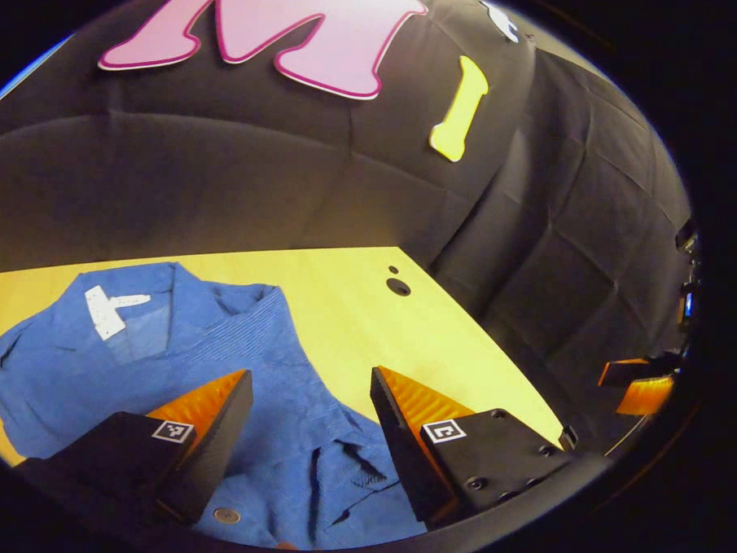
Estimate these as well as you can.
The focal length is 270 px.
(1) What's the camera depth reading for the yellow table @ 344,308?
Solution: Roughly 36.3 cm.
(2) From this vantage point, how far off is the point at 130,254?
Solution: Roughly 25.0 cm.
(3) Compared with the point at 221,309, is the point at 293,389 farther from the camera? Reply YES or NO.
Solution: NO.
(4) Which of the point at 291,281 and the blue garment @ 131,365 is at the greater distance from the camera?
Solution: The point at 291,281.
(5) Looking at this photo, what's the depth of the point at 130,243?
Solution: Roughly 24.0 cm.
